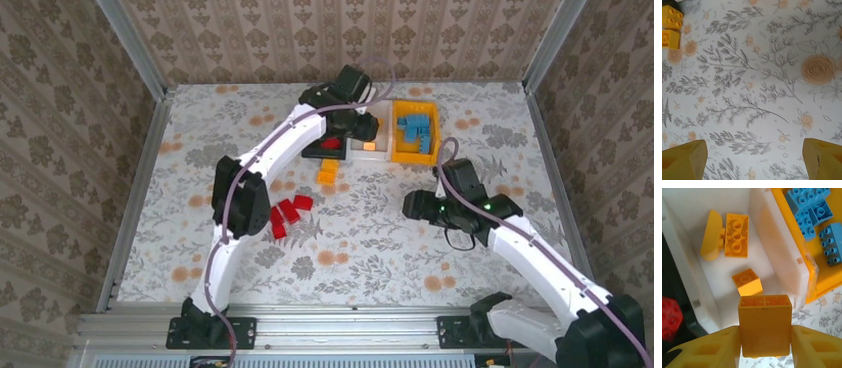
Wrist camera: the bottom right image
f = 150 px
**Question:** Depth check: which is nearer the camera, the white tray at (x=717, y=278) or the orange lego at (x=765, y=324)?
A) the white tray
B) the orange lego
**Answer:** B) the orange lego

